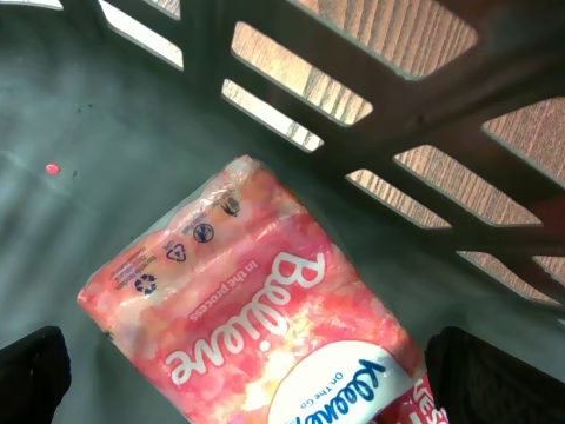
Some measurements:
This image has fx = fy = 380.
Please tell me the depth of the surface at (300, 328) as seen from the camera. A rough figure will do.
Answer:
9 cm
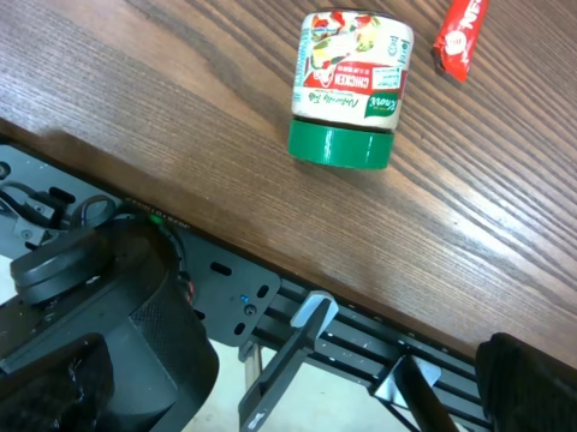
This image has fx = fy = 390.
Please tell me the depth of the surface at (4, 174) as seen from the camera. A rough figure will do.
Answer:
24 cm
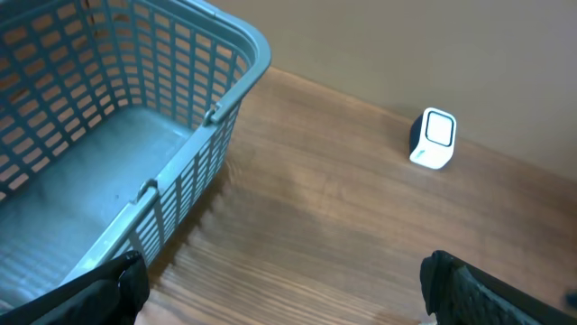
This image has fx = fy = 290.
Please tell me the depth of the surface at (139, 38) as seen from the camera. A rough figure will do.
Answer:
47 cm
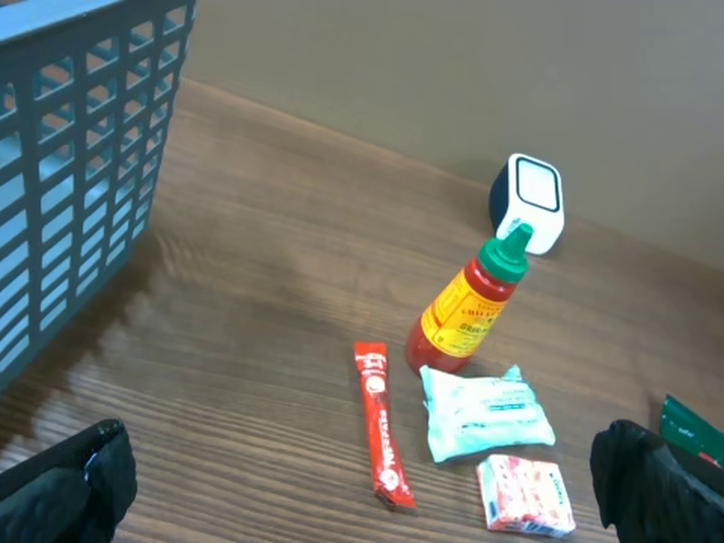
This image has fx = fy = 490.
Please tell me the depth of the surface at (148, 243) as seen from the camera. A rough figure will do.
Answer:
48 cm
